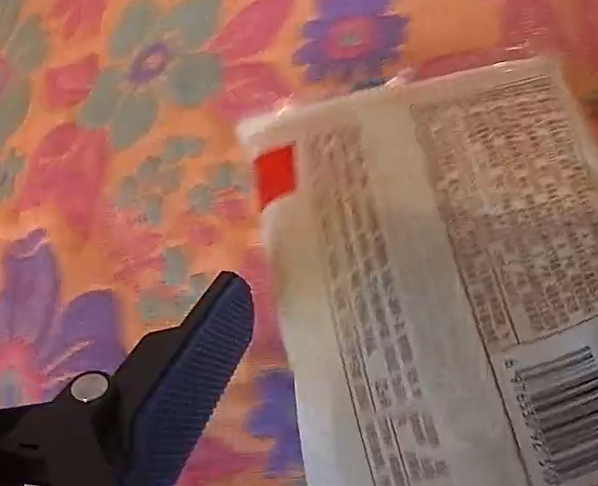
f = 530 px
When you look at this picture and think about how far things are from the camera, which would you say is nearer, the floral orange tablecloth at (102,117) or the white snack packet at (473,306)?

The white snack packet.

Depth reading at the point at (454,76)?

Approximately 13.2 cm.

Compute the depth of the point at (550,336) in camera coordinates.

Approximately 10.6 cm.

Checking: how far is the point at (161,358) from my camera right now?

Approximately 9.3 cm.

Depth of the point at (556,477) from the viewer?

Approximately 9.8 cm.

